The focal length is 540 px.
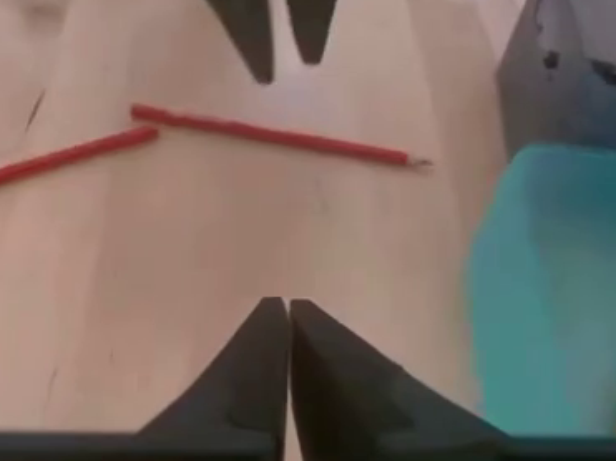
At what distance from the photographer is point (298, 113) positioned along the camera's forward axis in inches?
12.91

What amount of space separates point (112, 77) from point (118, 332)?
0.557ft

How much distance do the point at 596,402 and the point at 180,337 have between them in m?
0.189

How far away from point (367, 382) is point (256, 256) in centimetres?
20.0

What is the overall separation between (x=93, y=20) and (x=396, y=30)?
0.673 ft

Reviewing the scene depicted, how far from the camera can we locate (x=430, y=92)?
355mm

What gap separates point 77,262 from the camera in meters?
0.252

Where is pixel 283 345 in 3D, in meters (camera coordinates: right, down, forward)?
(-0.004, 0.019, 0.088)

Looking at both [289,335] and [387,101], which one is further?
[387,101]

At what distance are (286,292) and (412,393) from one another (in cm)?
19.2

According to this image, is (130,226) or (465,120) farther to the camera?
(465,120)

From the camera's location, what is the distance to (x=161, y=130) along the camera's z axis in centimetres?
30.6

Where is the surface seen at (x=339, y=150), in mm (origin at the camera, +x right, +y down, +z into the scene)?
(17, -46, 314)

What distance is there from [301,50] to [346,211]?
0.283 ft

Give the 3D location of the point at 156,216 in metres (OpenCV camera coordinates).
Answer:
(-0.079, -0.007, 0.273)

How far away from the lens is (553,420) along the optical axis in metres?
0.248

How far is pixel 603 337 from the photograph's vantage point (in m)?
0.276

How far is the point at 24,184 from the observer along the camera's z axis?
0.270 m

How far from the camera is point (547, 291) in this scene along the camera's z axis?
28.6cm

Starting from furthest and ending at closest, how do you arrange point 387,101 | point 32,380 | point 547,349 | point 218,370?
point 387,101, point 547,349, point 32,380, point 218,370

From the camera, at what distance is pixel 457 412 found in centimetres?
6.8

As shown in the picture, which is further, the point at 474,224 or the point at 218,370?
the point at 474,224

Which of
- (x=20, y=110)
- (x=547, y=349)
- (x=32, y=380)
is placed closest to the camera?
(x=32, y=380)
